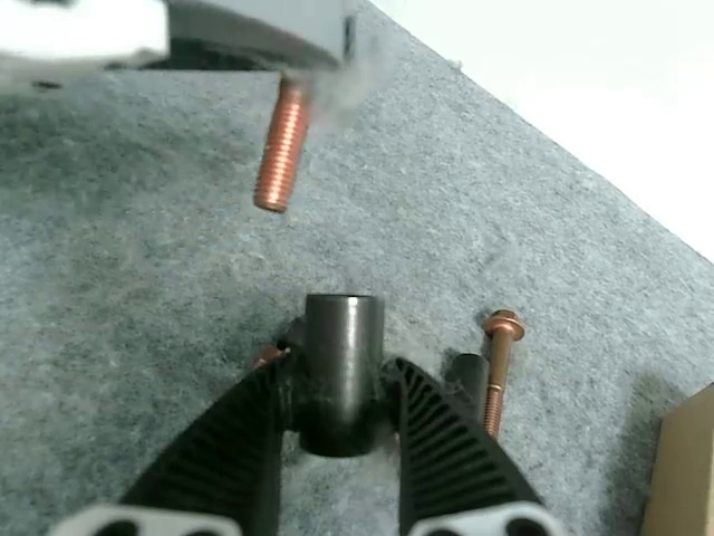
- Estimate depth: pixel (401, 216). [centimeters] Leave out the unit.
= 29.5
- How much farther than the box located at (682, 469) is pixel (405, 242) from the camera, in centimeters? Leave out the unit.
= 6.0
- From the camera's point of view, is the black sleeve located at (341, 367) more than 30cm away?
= No.
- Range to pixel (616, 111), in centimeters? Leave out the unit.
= 39.5
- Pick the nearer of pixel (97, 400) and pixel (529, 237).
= pixel (97, 400)
